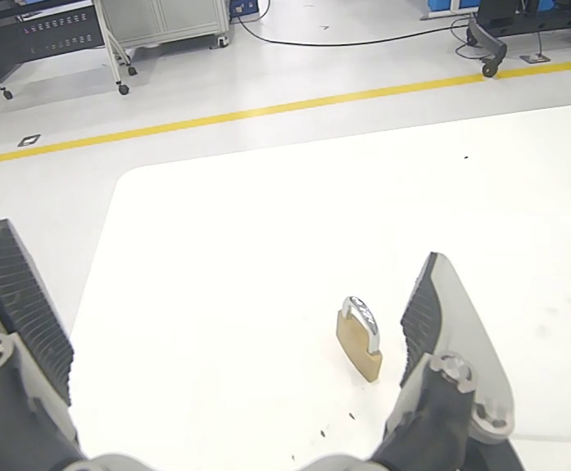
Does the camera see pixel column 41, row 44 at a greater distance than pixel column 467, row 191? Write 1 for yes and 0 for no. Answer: 1
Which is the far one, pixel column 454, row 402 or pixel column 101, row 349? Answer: Pixel column 101, row 349
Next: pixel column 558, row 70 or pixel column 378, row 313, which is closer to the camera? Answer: Pixel column 378, row 313
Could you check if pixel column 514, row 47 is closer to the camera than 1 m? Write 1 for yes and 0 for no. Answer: 0
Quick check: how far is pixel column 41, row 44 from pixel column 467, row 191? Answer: Approximately 3.484 m
